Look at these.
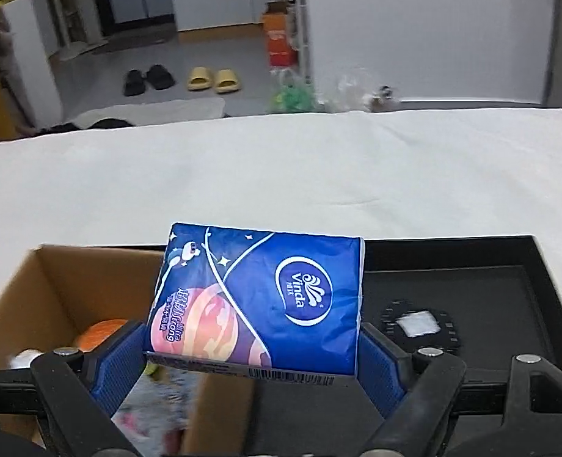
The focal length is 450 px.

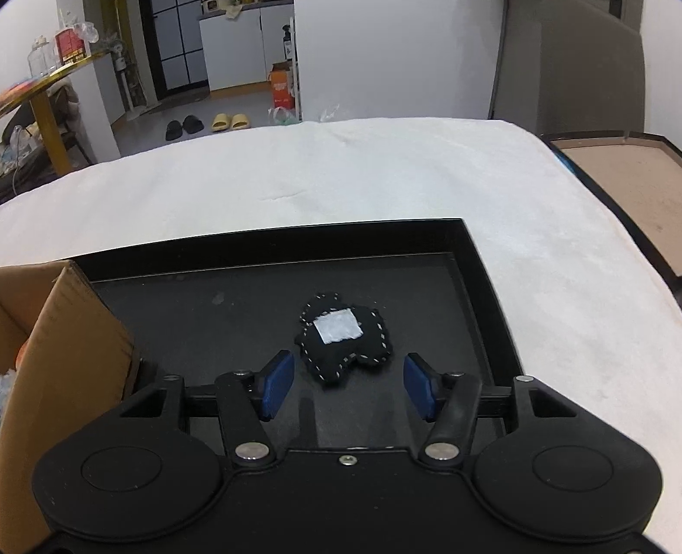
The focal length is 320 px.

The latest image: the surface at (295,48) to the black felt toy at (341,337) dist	136.8 centimeters
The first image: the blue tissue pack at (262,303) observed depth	12.7 centimeters
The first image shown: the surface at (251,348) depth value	12.1 centimeters
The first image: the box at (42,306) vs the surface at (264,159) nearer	The box at (42,306)
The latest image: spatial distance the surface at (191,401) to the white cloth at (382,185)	30.8 centimeters
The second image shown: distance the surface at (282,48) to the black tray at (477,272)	249.5 centimeters
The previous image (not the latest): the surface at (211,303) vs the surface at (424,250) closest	The surface at (211,303)
